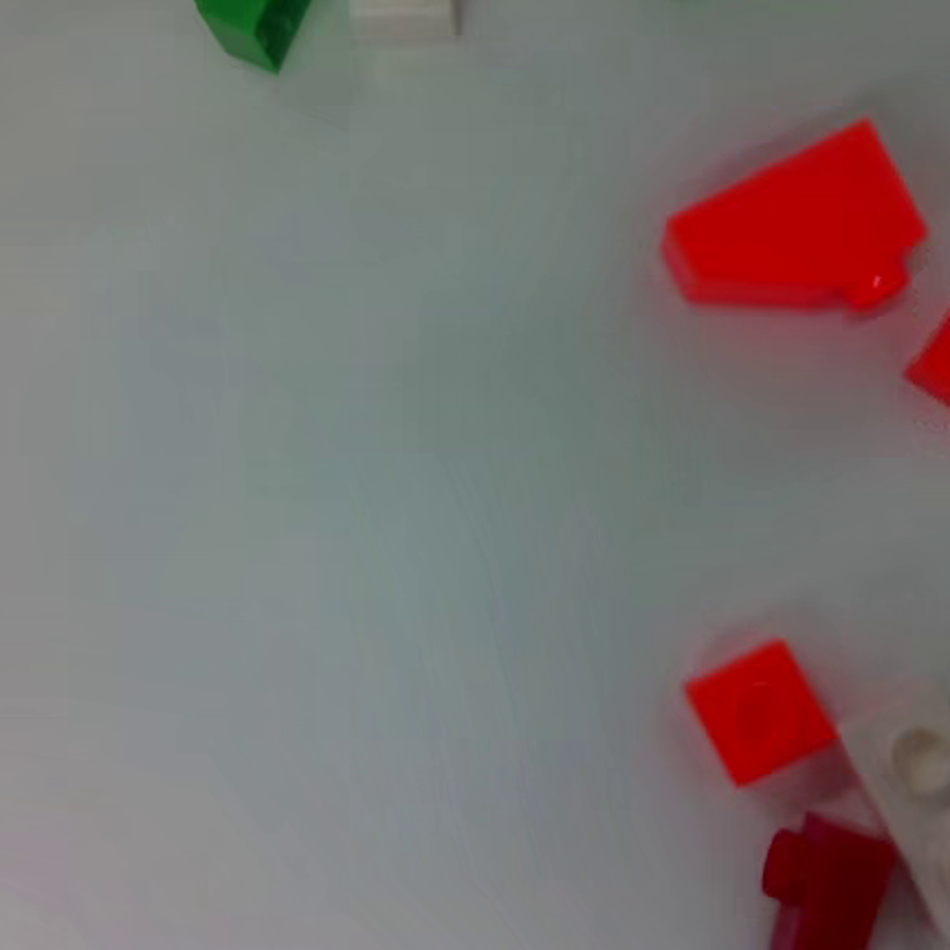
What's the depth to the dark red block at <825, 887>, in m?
Around 0.178 metres.
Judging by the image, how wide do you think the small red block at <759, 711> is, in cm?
It's about 1.6 centimetres across.
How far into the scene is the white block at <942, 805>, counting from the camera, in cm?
Maybe 18.3 centimetres.
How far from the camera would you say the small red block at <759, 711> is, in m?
Somewhere near 0.187 metres.
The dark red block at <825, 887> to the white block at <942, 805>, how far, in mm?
I get 20 millimetres.
